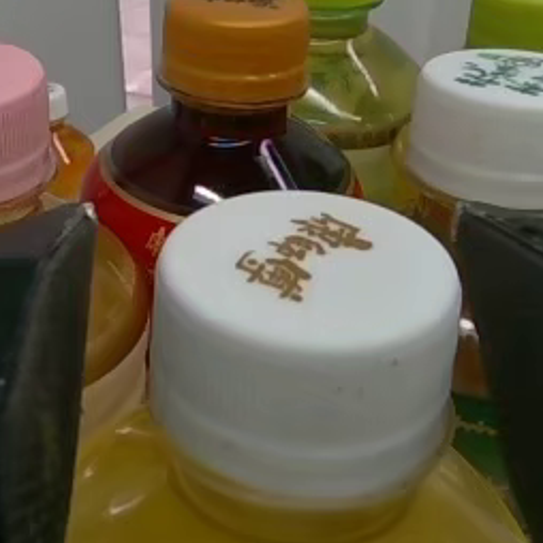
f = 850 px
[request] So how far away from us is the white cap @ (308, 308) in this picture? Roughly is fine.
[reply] 0.08 metres
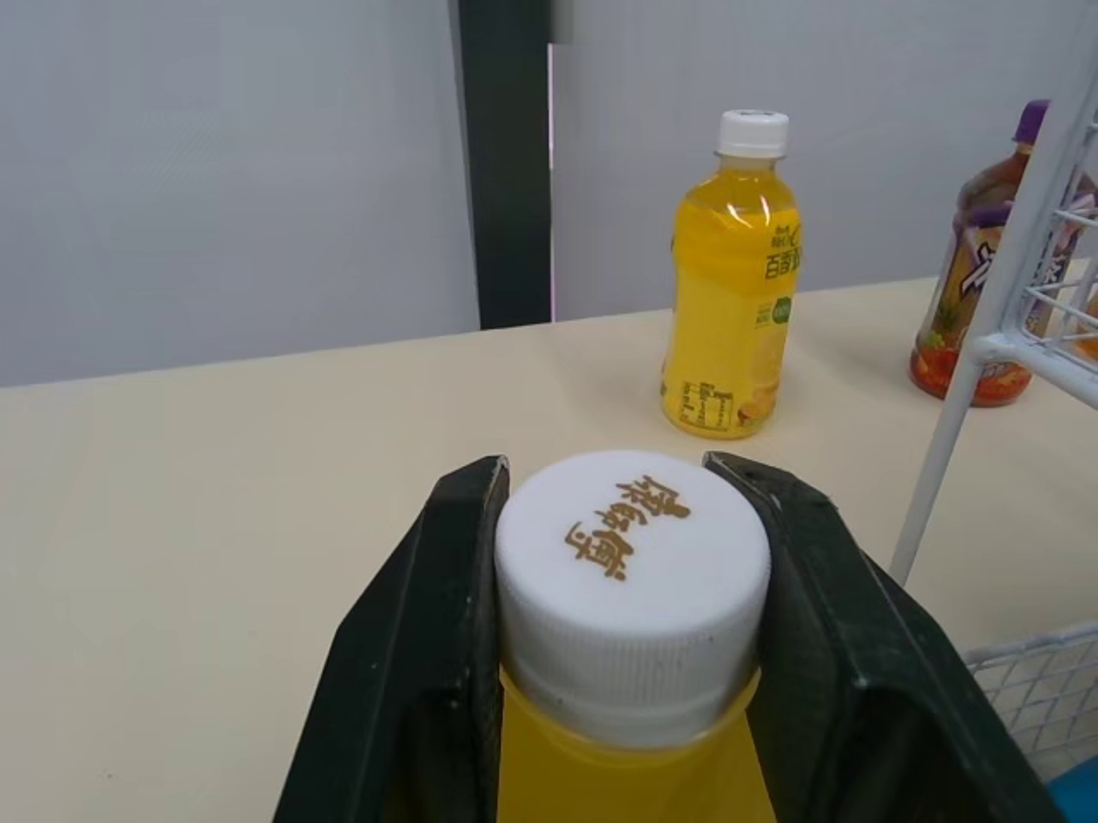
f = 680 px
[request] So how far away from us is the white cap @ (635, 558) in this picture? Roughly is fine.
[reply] 0.07 metres
